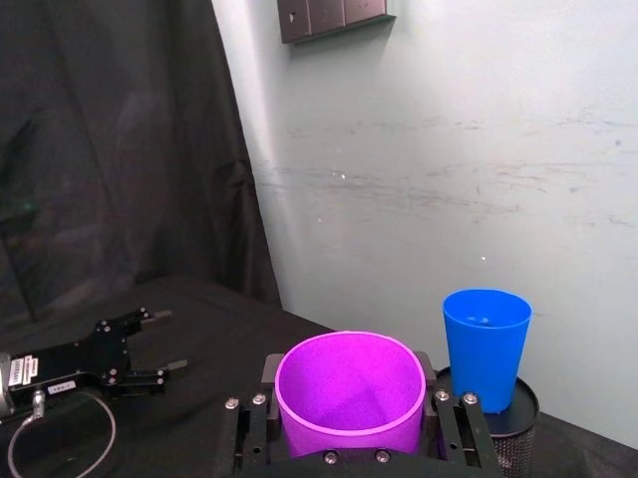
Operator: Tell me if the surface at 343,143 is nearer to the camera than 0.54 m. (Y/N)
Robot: N.
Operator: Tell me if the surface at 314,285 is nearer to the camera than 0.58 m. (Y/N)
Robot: N.
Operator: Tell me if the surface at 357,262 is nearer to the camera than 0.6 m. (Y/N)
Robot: N.
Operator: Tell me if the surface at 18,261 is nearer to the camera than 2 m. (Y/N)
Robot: Y.
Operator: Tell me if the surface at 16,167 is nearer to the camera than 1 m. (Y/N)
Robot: Y.
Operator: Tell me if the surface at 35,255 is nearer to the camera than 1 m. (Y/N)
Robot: Y.
